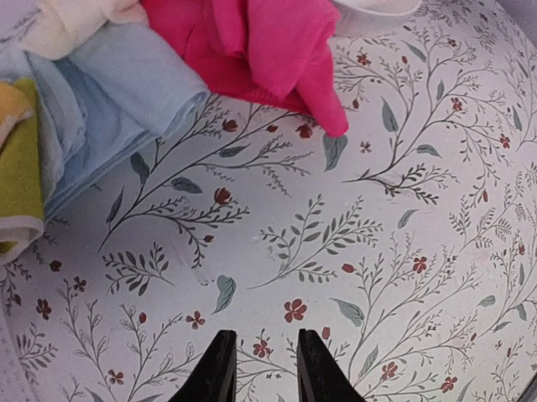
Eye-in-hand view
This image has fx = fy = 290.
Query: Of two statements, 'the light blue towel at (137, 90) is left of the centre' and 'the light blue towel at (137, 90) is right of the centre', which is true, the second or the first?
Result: the first
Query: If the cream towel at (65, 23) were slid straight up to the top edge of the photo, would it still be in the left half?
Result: yes
